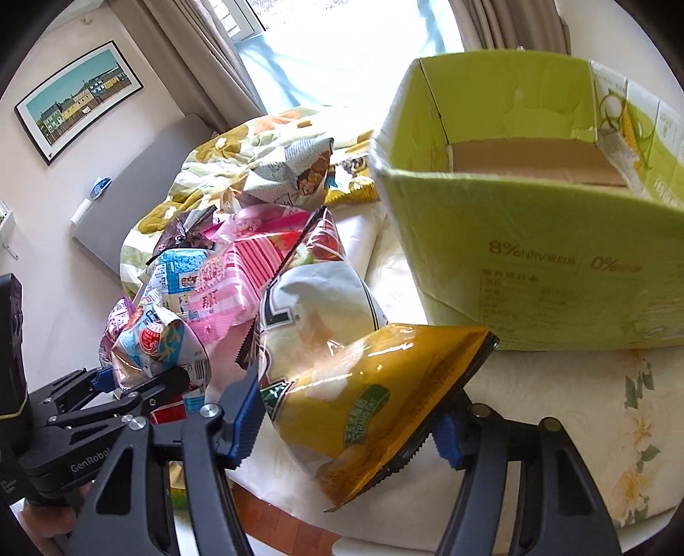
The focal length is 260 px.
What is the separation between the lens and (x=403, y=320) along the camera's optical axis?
0.18 metres

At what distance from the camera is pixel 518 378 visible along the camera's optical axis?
12.7cm

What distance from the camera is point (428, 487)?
11.3cm

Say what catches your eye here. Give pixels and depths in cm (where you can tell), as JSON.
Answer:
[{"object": "tabletop", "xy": [556, 394], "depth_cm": 11.0}, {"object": "yellow chip bag", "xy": [368, 406], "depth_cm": 7.2}, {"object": "green carton", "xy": [530, 239]}]

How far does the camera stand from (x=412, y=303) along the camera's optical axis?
0.19 meters

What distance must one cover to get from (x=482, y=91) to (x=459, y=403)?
32.9 cm

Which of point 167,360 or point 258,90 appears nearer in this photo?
point 167,360

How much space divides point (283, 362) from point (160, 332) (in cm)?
10.5

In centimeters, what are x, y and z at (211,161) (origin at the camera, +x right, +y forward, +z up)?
(-62.8, 102.7, 62.2)

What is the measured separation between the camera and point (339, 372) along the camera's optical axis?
7.5cm

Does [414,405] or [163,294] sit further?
[163,294]

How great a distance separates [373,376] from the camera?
0.235ft

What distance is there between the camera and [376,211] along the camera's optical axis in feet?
0.77

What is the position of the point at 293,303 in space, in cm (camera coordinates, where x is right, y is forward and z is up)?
(-1.7, 9.0, -0.4)

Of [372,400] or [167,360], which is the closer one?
[372,400]

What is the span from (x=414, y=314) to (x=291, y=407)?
0.416ft

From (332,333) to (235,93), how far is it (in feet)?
5.31

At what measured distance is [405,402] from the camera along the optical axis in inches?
2.85
